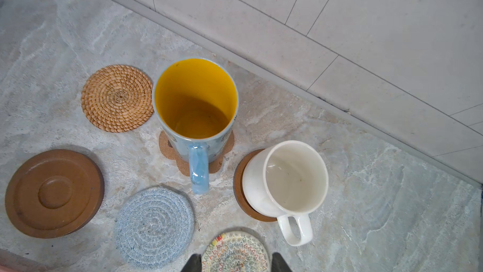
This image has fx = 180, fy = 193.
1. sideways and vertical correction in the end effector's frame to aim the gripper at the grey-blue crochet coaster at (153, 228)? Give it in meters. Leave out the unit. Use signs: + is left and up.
[0.108, -0.105]
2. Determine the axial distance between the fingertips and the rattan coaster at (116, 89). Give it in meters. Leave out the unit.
0.242
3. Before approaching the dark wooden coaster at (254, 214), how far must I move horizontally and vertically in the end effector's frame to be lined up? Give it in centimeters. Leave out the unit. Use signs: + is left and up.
[-3.7, -10.4]
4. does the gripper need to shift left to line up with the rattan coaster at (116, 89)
yes
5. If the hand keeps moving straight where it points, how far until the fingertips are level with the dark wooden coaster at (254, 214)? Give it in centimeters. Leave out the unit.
15.1
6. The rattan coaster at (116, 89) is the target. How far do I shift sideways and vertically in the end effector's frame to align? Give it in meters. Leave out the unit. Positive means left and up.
[0.179, 0.056]
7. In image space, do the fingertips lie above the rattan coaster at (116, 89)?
no
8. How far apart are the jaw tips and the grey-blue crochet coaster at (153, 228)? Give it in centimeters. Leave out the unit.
19.7
